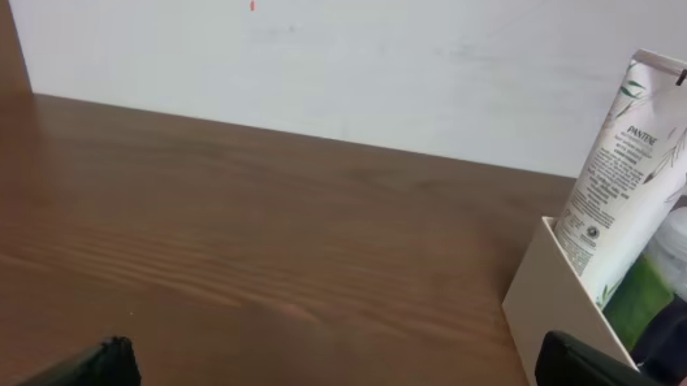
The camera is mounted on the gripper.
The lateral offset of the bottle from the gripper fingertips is 8.1 inches to the right.
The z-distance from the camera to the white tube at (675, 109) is 8.8 inches.
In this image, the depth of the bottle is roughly 9.8 inches.
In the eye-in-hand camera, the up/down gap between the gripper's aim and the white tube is 0.8 inches up.
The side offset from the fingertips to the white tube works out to 7.4 inches to the right.
